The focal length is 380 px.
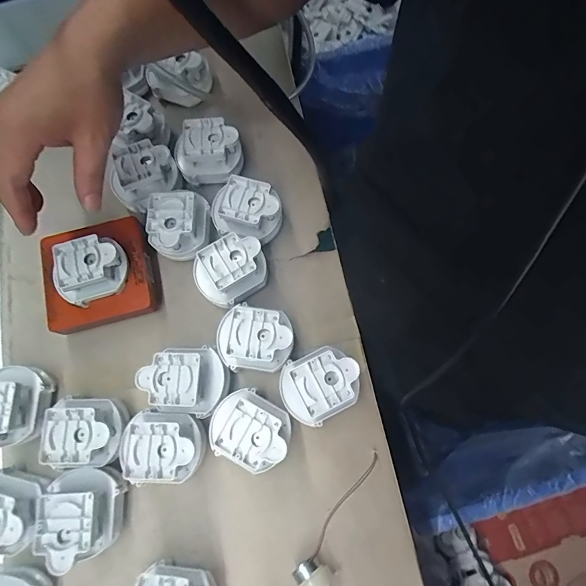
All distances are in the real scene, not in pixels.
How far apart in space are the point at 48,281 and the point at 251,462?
253 mm

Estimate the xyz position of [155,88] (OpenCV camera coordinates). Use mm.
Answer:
(-155, -231, 431)

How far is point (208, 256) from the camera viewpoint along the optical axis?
14.05 inches

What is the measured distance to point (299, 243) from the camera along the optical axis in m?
0.405

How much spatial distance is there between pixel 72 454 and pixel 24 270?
205 mm

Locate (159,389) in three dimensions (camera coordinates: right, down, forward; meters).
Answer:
(-0.114, 0.082, 0.326)

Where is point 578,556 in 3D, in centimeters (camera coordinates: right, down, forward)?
(53.1, 49.0, 70.9)

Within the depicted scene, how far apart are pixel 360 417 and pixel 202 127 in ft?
1.084

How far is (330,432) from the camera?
1.175ft

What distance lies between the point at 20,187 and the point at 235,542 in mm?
339

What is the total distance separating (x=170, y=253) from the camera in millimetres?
381

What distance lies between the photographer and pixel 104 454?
1.090ft

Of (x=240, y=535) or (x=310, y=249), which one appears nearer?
(x=240, y=535)

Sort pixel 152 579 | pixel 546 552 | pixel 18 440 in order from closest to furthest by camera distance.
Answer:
pixel 152 579
pixel 18 440
pixel 546 552

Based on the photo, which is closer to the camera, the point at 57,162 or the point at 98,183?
the point at 98,183

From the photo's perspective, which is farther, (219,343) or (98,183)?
(219,343)

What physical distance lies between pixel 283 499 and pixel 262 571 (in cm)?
6.0

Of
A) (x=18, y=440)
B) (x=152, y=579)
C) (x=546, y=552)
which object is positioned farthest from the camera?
(x=546, y=552)

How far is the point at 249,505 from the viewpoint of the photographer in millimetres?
344

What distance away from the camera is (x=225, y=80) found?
1.384 feet

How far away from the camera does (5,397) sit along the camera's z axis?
32.4 centimetres

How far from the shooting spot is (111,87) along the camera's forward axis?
0.287 metres
